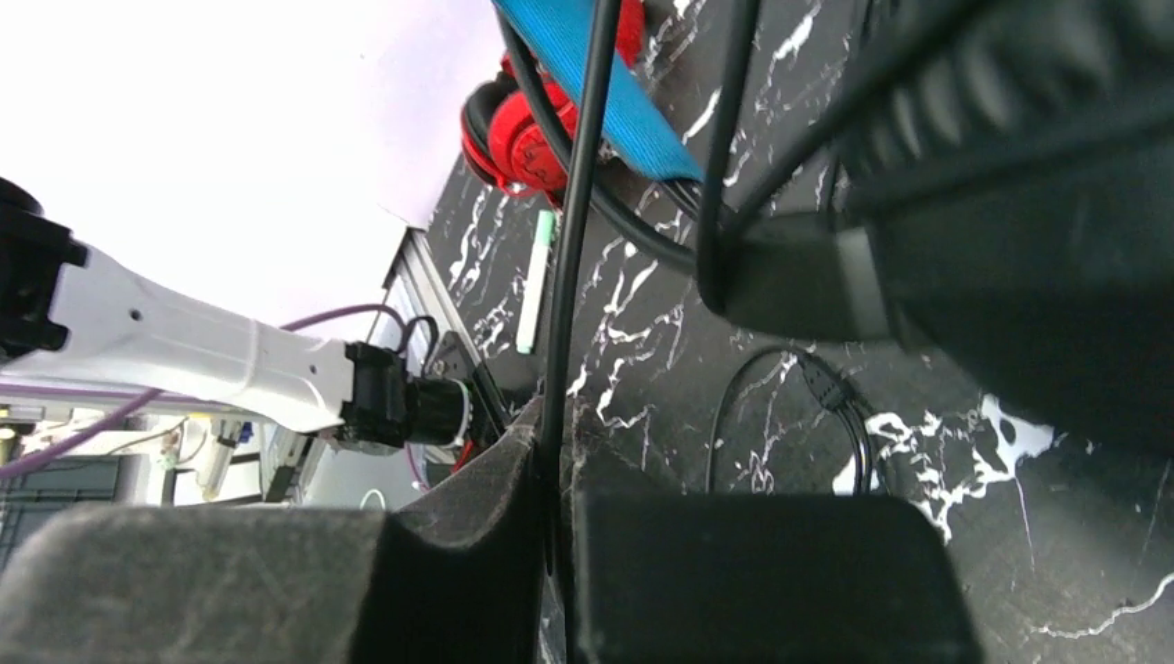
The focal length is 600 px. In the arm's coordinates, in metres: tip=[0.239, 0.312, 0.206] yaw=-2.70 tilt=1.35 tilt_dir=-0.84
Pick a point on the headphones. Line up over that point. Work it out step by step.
Headphones: at (507, 152)
Going straight down, the gripper lands at: (904, 466)
Error right in the image ≈ -0.213 m
Error up in the image ≈ 0.250 m
Image right, in the arm's axes = (cos(yaw), sin(yaw)) = (cos(-2.70), sin(-2.70)) = (-0.904, -0.427)
Image up, in the arm's axes = (-sin(yaw), cos(yaw)) = (0.427, -0.904)
Move = error right × image right + error up × image up = -0.213 × (-0.904, -0.427) + 0.250 × (0.427, -0.904) = (0.299, -0.135) m
Goal = tip + move = (0.239, 0.312) + (0.299, -0.135) = (0.538, 0.177) m
Distance to move = √(0.299² + (-0.135)²) = 0.328 m
Lined up already (within 0.02 m)? 0.328 ≥ 0.02, so no
